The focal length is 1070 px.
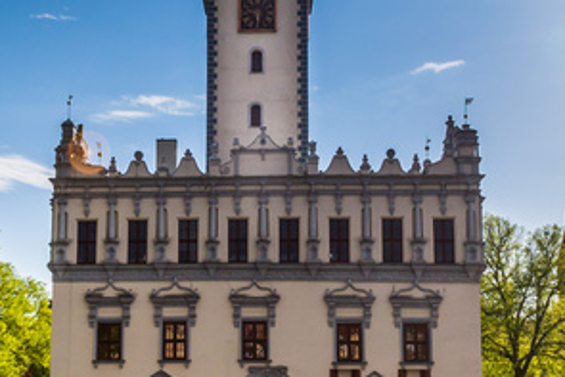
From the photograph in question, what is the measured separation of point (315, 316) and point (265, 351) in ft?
9.83

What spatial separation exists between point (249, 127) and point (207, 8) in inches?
299

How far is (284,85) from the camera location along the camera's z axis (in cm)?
5983

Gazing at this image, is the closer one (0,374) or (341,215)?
(341,215)

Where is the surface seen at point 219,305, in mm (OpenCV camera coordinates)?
(-3169, 5807, 53837)

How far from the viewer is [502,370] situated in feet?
237

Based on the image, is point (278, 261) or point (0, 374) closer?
point (278, 261)

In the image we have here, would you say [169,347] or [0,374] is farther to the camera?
[0,374]

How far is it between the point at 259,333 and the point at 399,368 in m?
7.07

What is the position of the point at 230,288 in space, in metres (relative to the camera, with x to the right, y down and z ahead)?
(-2.60, 4.96, 53.94)

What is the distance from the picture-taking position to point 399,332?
53.4m

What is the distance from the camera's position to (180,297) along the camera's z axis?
53649 millimetres

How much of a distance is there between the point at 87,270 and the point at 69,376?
522 cm

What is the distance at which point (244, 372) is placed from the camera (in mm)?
53385

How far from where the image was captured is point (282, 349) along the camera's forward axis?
53.6 m

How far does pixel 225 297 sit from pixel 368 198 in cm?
878

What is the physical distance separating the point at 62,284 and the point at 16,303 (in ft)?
56.2

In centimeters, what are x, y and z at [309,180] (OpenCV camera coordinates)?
(136, -41, 5435)

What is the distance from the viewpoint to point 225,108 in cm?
5978

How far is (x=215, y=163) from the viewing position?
181 ft

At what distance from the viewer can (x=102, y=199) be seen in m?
54.9
